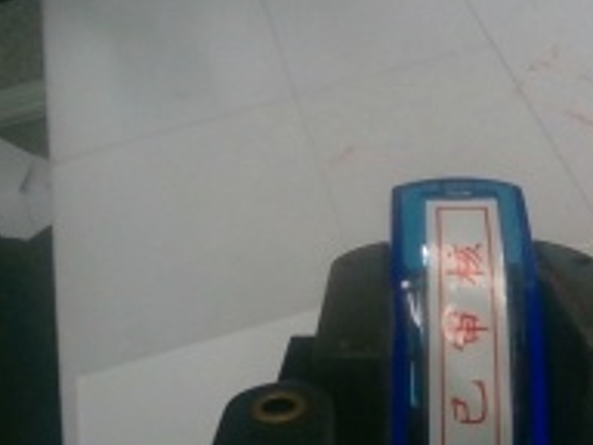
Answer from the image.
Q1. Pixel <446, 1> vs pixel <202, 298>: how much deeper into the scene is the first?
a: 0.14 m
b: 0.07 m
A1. b

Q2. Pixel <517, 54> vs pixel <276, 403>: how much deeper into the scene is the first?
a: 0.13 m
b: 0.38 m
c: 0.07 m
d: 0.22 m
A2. d

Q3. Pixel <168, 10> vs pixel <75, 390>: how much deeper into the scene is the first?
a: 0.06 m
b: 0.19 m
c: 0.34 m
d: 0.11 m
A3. d

